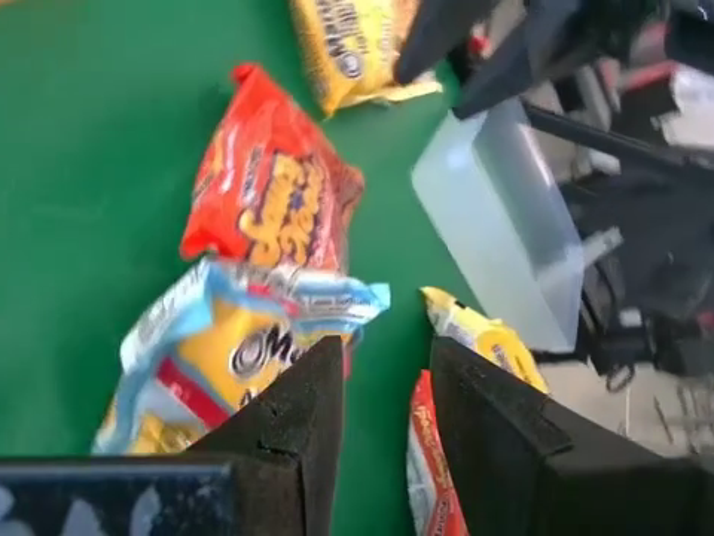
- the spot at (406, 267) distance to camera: 16 in
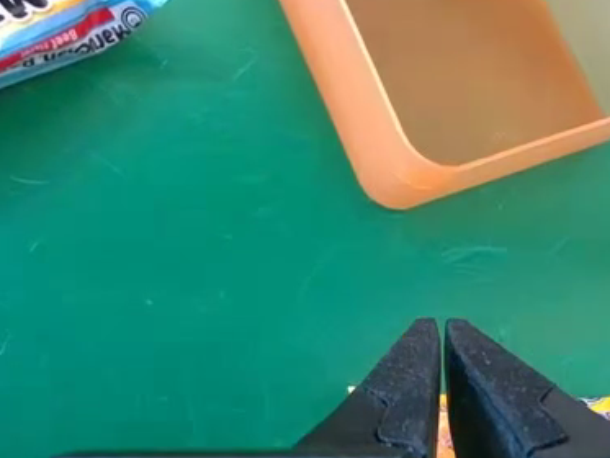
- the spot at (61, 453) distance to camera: 8 in
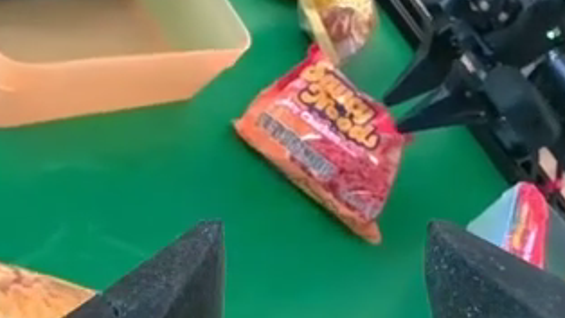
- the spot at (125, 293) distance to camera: 3 in
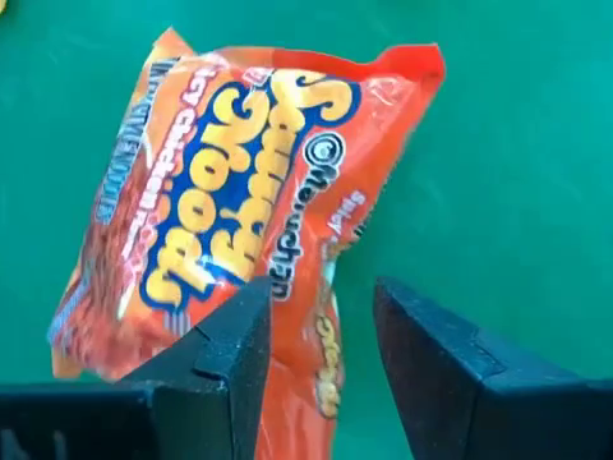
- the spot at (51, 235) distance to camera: 7 in
